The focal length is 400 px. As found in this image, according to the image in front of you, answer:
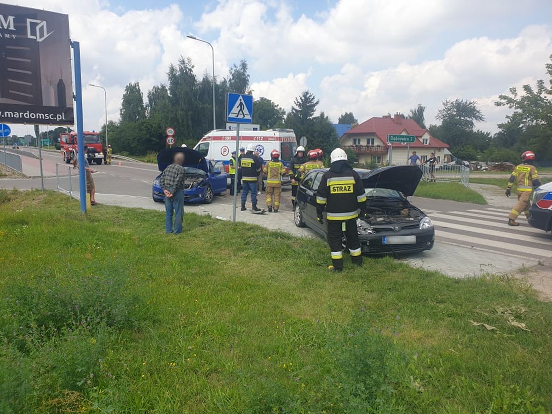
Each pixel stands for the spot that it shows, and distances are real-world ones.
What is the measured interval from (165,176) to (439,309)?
604 cm

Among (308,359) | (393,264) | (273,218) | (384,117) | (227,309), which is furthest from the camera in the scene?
(384,117)

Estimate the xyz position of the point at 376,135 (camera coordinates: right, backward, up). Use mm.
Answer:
(15877, -63312, 11226)

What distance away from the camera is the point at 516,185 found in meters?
10.7

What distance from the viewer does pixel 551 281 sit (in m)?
5.92

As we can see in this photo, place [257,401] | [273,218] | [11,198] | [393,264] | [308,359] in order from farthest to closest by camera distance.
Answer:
[11,198] > [273,218] > [393,264] > [308,359] > [257,401]

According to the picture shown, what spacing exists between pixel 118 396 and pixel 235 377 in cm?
87

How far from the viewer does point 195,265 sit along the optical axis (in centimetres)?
626

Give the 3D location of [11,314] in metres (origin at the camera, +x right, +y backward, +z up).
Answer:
(-2.39, -3.61, -0.97)

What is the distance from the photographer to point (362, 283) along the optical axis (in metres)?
5.58

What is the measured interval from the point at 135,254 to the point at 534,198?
27.7 feet

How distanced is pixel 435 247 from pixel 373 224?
1983 millimetres

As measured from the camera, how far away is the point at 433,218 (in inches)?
456

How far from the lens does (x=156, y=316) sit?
4207mm

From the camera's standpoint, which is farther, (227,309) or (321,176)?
(321,176)

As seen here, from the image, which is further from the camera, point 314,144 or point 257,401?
point 314,144

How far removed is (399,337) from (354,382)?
1.36 meters

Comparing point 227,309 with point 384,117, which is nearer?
point 227,309

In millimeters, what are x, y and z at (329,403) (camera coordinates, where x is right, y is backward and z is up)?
(367, -2742, -1345)

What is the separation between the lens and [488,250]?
791 cm

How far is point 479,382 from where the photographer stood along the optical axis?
3.11 metres

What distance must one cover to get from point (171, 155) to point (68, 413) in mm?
9178

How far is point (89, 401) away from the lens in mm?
2764
